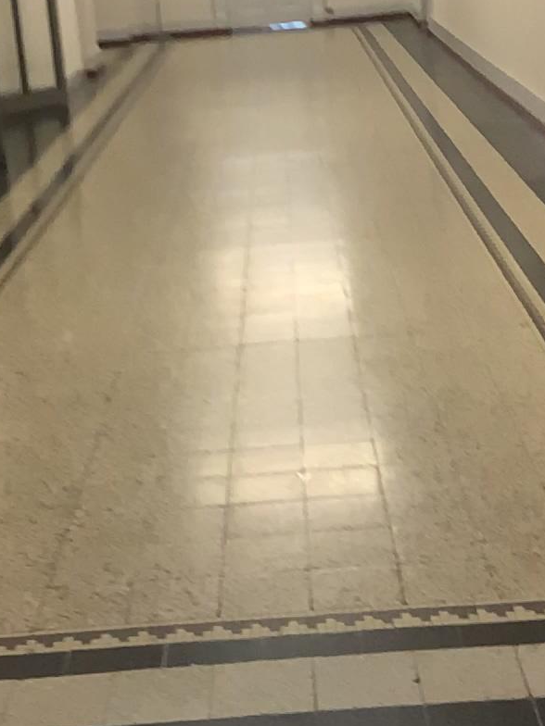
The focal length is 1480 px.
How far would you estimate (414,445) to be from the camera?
412 cm

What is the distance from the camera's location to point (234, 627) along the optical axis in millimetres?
3177

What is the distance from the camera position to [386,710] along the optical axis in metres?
2.84

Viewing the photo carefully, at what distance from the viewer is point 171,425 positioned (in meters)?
4.37

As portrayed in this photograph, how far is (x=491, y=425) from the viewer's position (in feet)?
14.0
